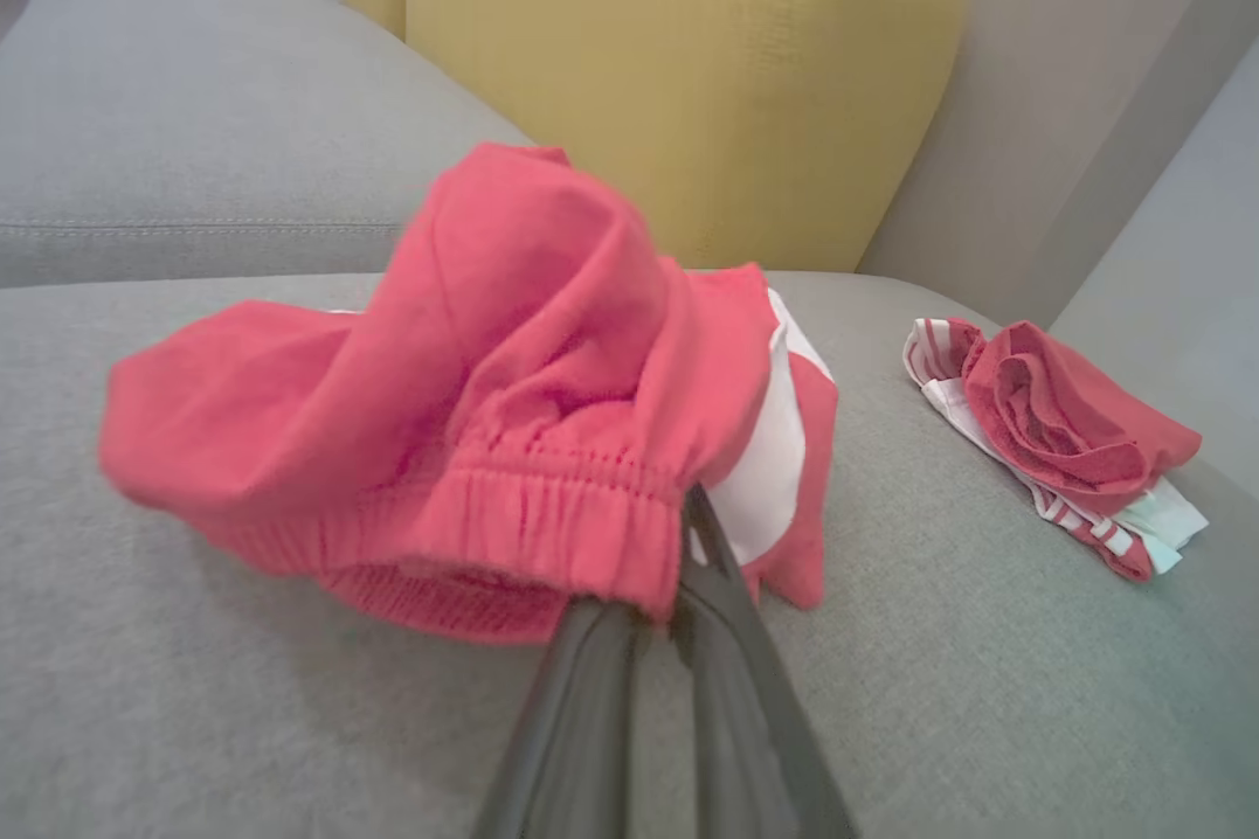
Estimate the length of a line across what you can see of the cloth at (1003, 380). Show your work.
True size ≈ 14.4 cm
Edge pixels: (917, 322), (1153, 482)
Size in pixels = √((1153 - 917)² + (482 - 322)²) = 285 px
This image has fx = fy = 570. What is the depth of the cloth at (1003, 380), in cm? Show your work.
Depth = focal length · true size / size in pixels = 570 · 14.4 / 285 = 28.8 cm
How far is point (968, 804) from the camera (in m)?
0.169
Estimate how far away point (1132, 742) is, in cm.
20.8
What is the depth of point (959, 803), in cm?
16.8
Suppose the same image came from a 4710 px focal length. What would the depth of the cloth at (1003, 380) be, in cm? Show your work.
Depth = focal length · true size / size in pixels = 4710 · 14.4 / 285 = 238.0 cm
